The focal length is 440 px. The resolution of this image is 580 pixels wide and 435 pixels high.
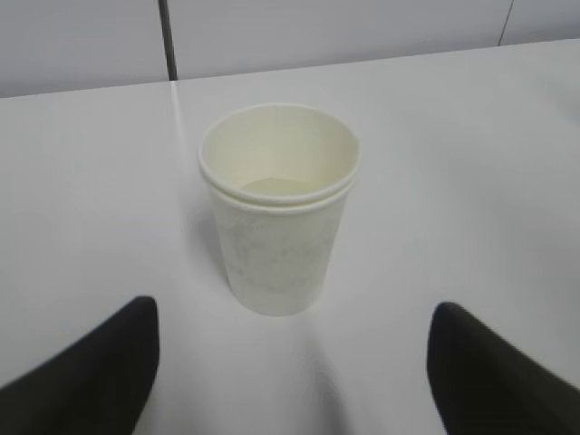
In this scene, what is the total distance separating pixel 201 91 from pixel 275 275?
0.851 ft

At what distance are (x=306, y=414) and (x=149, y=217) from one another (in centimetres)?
14.9

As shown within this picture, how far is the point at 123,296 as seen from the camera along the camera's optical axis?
223 millimetres

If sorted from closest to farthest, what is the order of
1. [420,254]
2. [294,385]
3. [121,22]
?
[294,385], [420,254], [121,22]

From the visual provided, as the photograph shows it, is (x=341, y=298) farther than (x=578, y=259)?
No

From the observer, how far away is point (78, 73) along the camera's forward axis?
405 mm

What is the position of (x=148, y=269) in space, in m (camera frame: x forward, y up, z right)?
(0.237, -0.036, -0.075)

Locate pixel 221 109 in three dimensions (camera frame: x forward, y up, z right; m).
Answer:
(0.381, 0.080, -0.058)

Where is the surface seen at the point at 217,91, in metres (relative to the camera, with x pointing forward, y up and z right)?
(0.406, 0.101, -0.066)

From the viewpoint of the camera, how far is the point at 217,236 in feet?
0.849

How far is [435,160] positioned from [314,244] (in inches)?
7.09

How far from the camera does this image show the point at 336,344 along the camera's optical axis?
206 millimetres

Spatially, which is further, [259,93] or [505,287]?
[259,93]

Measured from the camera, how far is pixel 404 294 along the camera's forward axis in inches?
9.08

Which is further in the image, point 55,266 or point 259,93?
point 259,93

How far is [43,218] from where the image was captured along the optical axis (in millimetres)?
265

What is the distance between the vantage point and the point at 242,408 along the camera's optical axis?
0.182 m

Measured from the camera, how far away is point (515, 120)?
382 mm

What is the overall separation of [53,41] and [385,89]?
29.5 cm

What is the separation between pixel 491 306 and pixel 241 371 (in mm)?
129

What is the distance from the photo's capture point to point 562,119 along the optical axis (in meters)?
0.387

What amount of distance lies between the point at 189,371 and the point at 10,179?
191 millimetres

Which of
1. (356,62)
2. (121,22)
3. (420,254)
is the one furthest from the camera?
(356,62)
